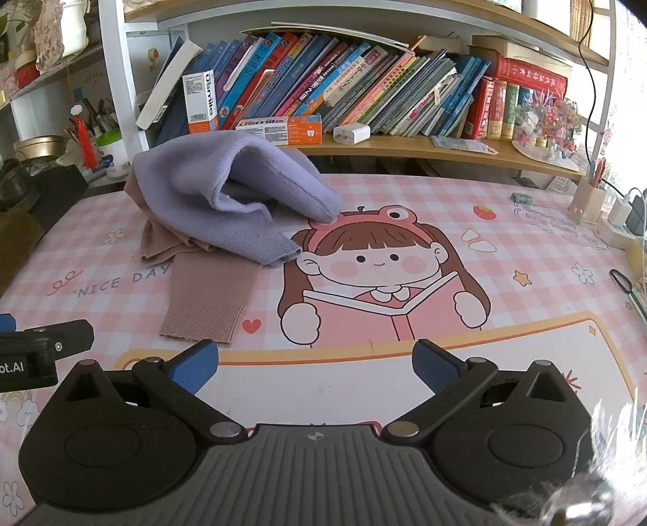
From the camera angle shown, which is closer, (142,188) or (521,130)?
(142,188)

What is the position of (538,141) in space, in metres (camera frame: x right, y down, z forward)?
(0.470, -0.266, 0.455)

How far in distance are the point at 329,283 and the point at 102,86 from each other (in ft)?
2.795

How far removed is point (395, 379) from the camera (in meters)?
0.214

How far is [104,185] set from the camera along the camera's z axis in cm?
53.8

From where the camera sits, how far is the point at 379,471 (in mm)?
43

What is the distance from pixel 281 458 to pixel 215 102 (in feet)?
1.819

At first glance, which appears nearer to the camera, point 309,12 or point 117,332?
point 117,332

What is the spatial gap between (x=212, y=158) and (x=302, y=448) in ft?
0.848

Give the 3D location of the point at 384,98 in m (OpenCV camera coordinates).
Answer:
(0.129, -0.308, 0.471)

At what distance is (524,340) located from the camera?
0.743ft

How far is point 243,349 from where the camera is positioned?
23.8cm

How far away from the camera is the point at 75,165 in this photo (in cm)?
48.4

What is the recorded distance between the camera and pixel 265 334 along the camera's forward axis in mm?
250

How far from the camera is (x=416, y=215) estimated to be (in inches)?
14.97

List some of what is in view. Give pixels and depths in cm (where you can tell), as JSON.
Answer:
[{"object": "pen holder", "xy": [588, 198]}, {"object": "tan knit garment", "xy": [206, 300], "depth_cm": 27.1}, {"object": "lilac knit garment", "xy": [227, 202], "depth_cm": 27.5}, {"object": "pink checked desk mat", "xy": [526, 251], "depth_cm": 32.2}]

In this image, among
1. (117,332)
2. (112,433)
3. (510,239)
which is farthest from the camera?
(510,239)

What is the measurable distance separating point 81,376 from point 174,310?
0.209m
